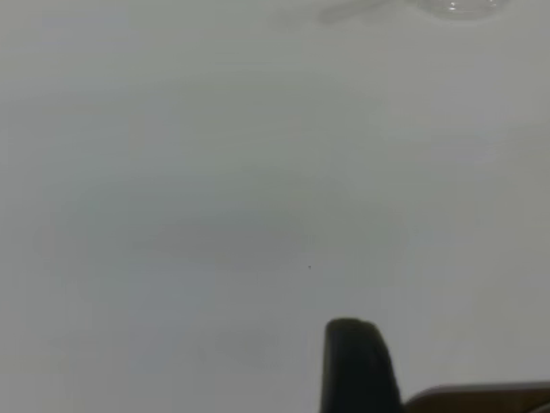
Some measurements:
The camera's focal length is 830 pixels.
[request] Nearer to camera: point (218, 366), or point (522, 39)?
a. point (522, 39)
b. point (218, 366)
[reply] b.
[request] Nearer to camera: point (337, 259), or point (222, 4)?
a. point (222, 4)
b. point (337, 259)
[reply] b.
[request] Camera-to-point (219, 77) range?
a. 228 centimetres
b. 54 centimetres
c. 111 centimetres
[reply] b.
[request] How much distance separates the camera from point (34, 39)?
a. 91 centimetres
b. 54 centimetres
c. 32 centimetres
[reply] b.
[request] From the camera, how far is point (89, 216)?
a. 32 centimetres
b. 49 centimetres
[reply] b.
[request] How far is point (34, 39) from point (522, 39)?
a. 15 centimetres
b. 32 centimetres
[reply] b.
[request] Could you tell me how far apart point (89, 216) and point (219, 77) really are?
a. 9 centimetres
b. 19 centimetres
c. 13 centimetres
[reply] c.
